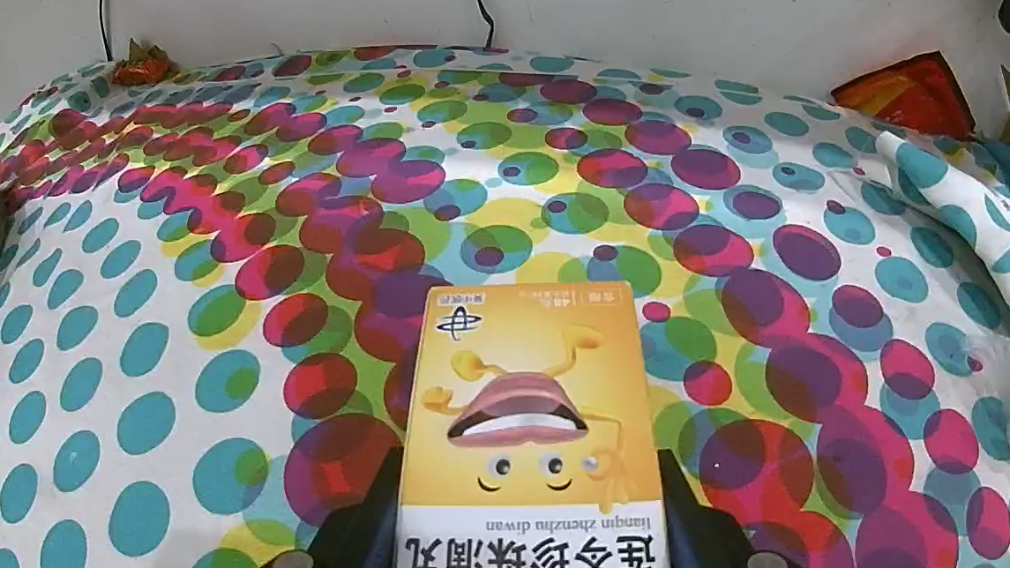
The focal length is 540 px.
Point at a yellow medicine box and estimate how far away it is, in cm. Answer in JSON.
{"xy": [528, 457], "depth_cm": 10.4}
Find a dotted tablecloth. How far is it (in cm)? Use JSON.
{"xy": [96, 412], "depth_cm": 14.5}
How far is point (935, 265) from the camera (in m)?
0.175
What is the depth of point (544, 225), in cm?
19.3
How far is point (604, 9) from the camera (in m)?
0.266
